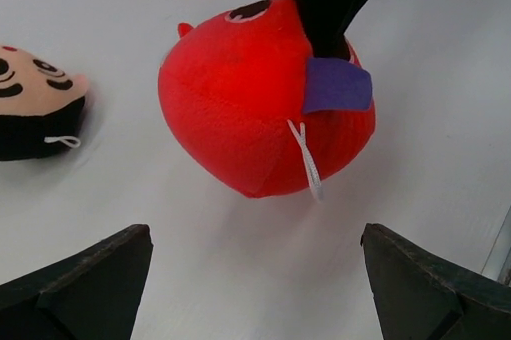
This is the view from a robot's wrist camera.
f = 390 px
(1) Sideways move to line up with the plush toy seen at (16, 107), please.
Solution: About 20.8 centimeters left, I think.
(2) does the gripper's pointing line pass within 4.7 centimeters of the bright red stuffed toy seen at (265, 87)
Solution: Yes
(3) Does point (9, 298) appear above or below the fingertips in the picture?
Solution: Point (9, 298) appears below the fingertips in the picture.
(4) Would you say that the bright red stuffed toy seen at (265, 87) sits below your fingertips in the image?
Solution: No.
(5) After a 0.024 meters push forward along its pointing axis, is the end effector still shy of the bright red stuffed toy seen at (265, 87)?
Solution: Yes
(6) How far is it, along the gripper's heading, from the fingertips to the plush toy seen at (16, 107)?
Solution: About 17.7 centimeters.
